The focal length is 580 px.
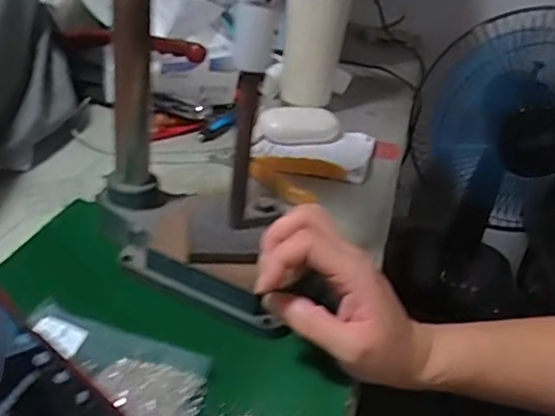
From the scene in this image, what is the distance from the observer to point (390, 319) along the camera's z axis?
35.4 centimetres

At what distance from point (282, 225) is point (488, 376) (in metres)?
0.170

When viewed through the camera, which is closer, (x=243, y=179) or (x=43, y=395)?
(x=43, y=395)

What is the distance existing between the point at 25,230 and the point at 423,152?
584mm

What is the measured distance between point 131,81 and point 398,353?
267 millimetres

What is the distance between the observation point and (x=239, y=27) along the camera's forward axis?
753mm

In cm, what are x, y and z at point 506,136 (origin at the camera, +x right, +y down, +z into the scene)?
(31.4, -9.8, 80.3)

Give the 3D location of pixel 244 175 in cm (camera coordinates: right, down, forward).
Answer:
(-2.5, -2.4, 43.6)

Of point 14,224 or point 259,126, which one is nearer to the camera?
point 14,224

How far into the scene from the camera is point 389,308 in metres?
0.356

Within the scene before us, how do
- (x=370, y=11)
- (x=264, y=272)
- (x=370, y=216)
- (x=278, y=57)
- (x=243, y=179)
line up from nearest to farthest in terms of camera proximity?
(x=264, y=272) → (x=243, y=179) → (x=370, y=216) → (x=278, y=57) → (x=370, y=11)

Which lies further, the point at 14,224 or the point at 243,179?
the point at 14,224

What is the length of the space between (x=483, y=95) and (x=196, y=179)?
0.509 meters

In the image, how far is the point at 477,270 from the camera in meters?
1.109

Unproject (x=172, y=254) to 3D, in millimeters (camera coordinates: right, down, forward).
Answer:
(-76, 34, 423)

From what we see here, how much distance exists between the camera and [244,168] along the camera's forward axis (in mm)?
433

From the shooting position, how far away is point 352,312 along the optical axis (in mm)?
354

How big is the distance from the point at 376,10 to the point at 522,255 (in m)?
0.579

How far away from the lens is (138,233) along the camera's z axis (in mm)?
457

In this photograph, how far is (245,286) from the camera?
406mm

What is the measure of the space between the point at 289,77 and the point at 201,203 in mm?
372

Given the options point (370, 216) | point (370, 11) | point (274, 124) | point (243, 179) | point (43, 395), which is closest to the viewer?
point (43, 395)

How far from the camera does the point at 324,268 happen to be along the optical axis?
35.0 centimetres
